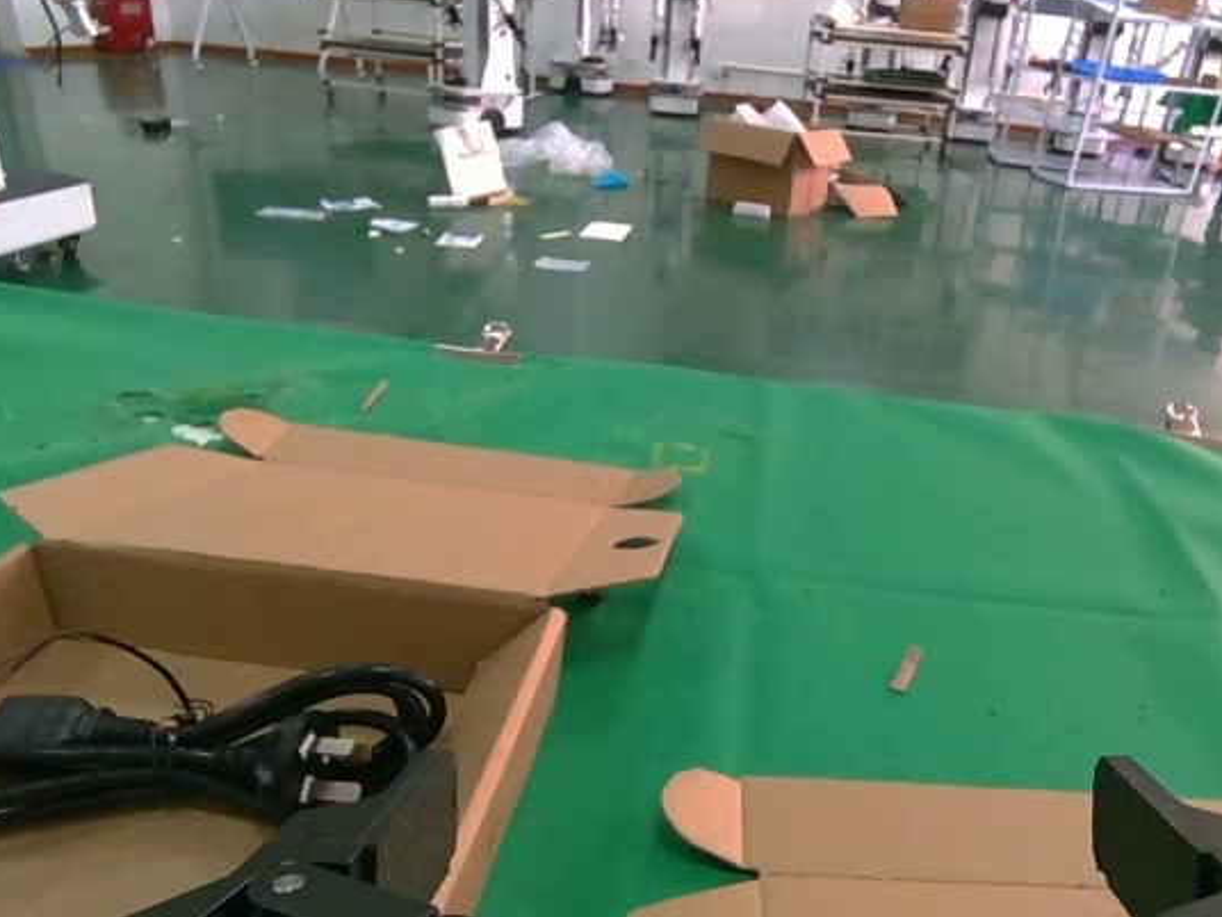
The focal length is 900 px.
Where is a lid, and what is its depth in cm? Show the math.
Position in the image: (270, 439)
Edges: (221, 429), (666, 492)
Size in pixels = sqrt((666 - 221)**2 + (492 - 429)**2) = 449 px
Actual size ~ 29.0 cm
Distance = focal length * actual size / size in pixels = 900 * 29.0 / 449 = 58.1 cm
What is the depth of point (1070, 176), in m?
4.88
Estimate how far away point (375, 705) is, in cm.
39.0
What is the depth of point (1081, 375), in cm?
291.1
